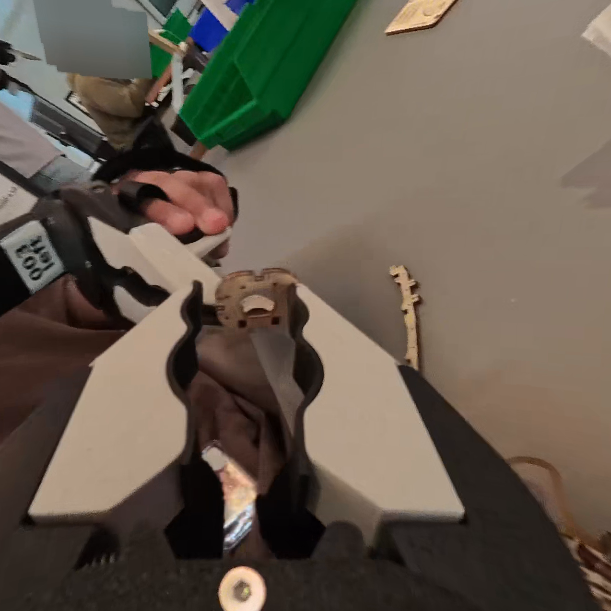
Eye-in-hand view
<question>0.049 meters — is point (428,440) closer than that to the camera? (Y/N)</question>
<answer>N</answer>
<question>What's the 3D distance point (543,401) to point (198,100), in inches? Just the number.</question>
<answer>27.3</answer>
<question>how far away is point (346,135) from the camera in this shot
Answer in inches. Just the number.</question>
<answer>16.2</answer>
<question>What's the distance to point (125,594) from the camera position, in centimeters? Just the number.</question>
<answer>4.4</answer>
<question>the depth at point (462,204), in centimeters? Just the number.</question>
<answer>25.5</answer>
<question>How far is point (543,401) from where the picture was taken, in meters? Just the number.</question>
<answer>0.169</answer>
